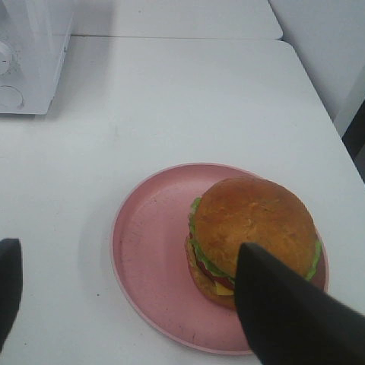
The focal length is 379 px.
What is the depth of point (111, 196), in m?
0.446
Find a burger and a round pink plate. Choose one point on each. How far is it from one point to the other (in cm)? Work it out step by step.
Burger: at (253, 231), depth ≈ 28.2 cm
Round pink plate: at (155, 251), depth ≈ 38.9 cm
Difference across the image ≈ 7.6 cm
Depth difference = 38.9 - 28.2 = 10.7 cm
Total distance = √(difference across the image² + depth difference²) = √(7.6² + 10.7²) = 13.1 cm
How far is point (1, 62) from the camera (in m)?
0.445
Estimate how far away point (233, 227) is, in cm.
28.7
